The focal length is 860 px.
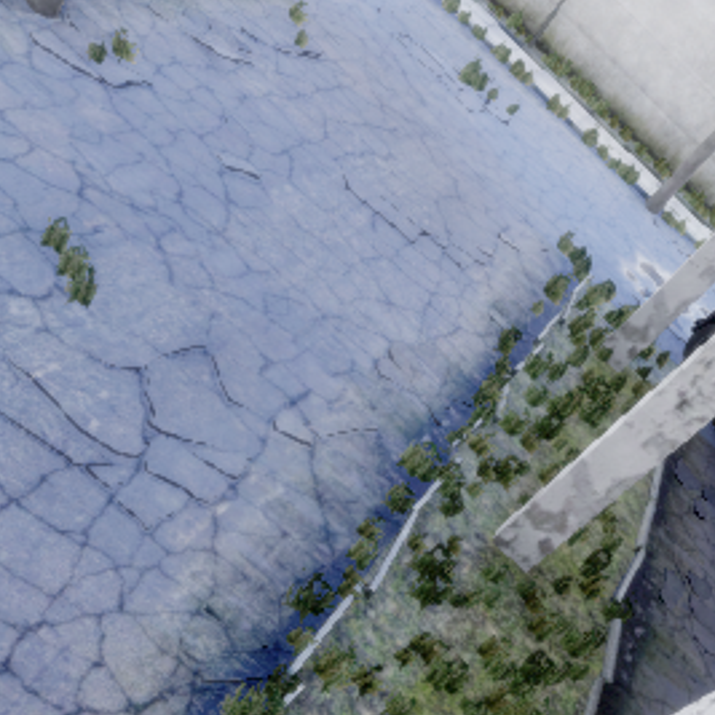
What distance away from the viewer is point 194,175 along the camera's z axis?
12.4 m

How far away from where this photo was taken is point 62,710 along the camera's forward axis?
6.02 metres

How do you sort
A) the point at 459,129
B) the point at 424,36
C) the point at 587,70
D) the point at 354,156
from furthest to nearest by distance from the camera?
the point at 587,70 → the point at 424,36 → the point at 459,129 → the point at 354,156

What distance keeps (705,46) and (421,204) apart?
57.4 ft

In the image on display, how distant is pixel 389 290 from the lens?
13257mm

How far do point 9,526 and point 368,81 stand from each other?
14074mm

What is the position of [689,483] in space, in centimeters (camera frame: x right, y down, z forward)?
(589, 224, 1459)

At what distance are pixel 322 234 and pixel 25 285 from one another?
204 inches

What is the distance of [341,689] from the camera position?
24.3 ft

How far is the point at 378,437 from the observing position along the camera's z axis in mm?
10494

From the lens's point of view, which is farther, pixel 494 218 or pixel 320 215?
pixel 494 218

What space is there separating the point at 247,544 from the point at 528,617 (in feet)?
11.9

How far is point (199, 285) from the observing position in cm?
1068

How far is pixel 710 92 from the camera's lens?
2909 cm

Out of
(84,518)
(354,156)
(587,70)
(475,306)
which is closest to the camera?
(84,518)

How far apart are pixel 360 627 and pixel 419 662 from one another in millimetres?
720

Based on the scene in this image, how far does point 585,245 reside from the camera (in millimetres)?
20072

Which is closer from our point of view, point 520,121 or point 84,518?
point 84,518

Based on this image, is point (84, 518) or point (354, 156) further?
point (354, 156)

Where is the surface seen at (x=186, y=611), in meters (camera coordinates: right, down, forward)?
(-1.46, 2.20, 7.20)

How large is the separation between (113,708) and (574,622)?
5.94 meters

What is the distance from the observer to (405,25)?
23193 millimetres

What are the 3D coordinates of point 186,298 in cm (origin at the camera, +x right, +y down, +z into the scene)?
(-190, -57, 1017)
